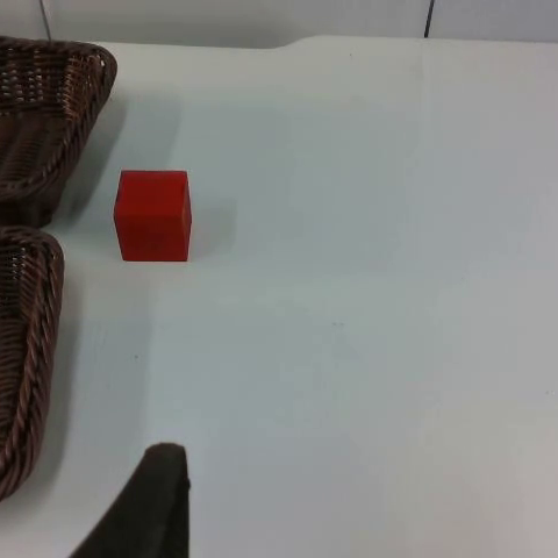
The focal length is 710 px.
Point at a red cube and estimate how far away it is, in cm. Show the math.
Pixel: (154, 206)
Edges: (152, 171), (152, 260)
Apparent size = 260 - 171 = 89 px
Actual size ≈ 6.6 cm
Distance = focal length × actual size / apparent size = 710 × 6.6 / 89 = 52.7 cm
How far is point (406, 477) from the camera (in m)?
0.412
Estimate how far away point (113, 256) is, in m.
0.538
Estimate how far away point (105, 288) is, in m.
0.517
